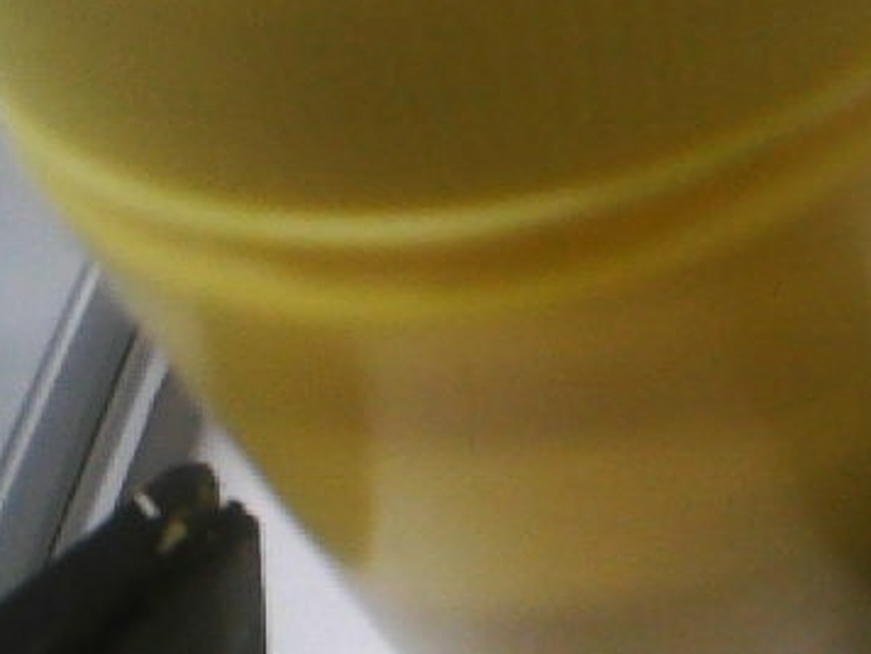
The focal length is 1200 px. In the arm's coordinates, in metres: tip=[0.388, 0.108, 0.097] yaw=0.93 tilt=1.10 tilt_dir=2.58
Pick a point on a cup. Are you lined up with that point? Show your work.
Cup: at (498, 45)
Going straight down, the gripper lands at: (601, 543)
Error right in the image ≈ 0.007 m (measured parallel to the ground, though from here the point appears left of the landing spot)
Error up in the image ≈ -0.007 m (measured parallel to the ground, though from here the point appears above the landing spot)
Image right, in the arm's axes = (cos(yaw), sin(yaw)) = (cos(0.93), sin(0.93)) = (0.598, 0.802)
Image up, in the arm's axes = (-sin(yaw), cos(yaw)) = (-0.802, 0.598)
Move = error right · image right + error up · image up = 0.007 · (0.598, 0.802) + (-0.007) · (-0.802, 0.598) = (0.010, 0.001) m
Target = tip + move = (0.388, 0.108) + (0.010, 0.001) = (0.398, 0.109) m
Length of the move = √(0.010² + 0.001²) = 0.010 m
Lined up (within 0.02 m)? 0.010 < 0.02, so yes
